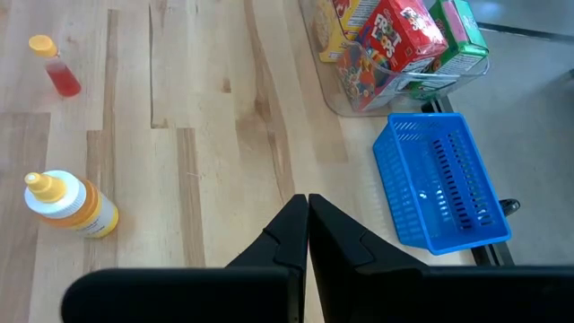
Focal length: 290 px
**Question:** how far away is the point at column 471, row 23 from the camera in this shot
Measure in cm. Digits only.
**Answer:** 30.9

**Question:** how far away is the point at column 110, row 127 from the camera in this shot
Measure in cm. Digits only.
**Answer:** 28.9

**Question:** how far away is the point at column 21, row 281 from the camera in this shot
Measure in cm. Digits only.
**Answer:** 22.7

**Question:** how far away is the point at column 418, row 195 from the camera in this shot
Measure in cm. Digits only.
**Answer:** 36.7

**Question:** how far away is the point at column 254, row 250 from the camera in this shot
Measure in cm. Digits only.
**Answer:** 6.5

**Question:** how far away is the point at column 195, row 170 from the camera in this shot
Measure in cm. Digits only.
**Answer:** 29.8

